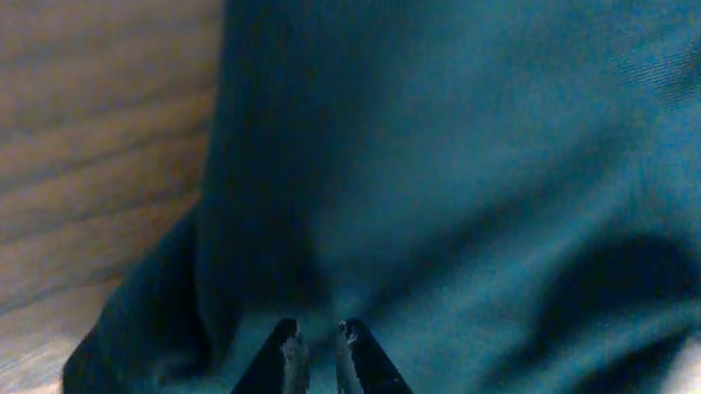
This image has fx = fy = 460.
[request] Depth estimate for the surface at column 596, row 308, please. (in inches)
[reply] 5.5 inches.
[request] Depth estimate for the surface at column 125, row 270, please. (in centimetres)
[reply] 9.8 centimetres.
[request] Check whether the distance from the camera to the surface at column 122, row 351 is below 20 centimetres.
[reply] Yes.
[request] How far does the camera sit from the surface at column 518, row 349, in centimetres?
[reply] 13.6 centimetres.
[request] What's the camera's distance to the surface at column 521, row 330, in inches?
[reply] 5.3 inches.
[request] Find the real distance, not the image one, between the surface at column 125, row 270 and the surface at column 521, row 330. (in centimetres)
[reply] 10.7 centimetres.
